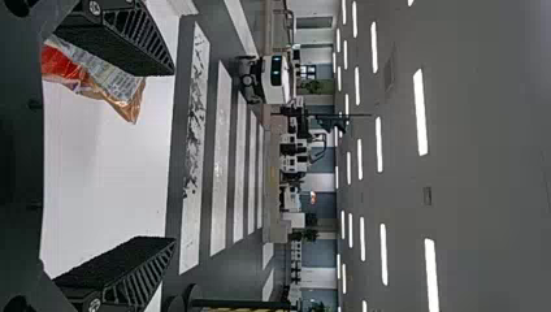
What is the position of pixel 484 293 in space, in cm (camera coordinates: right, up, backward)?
(191.7, -130.1, -262.7)

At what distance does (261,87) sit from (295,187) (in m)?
5.407

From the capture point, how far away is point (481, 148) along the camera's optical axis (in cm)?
268.2

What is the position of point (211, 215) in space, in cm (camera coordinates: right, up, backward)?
(-73.8, -64.9, -303.1)

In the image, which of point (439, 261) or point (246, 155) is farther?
point (246, 155)

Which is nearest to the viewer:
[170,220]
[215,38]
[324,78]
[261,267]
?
[170,220]

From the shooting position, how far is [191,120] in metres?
2.550

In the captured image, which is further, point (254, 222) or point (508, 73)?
point (254, 222)

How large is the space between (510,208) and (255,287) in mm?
4531

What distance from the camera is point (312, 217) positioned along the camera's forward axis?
569.55 inches

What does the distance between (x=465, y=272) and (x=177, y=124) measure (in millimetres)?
3202

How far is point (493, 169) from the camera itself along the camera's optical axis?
250.8cm

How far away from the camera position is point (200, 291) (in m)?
2.675

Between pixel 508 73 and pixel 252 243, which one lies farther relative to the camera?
pixel 252 243

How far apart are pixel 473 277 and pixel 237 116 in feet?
11.229

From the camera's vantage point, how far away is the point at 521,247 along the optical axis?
216.9 centimetres

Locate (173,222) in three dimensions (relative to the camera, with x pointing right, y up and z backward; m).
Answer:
(-0.824, -0.528, -2.178)

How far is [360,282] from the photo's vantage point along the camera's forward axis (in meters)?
8.448

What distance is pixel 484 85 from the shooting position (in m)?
2.639

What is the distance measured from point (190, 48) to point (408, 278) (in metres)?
4.633

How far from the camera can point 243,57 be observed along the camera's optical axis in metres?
4.543

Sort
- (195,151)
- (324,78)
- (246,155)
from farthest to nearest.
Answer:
(324,78) → (246,155) → (195,151)

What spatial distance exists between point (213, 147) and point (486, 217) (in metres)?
2.795
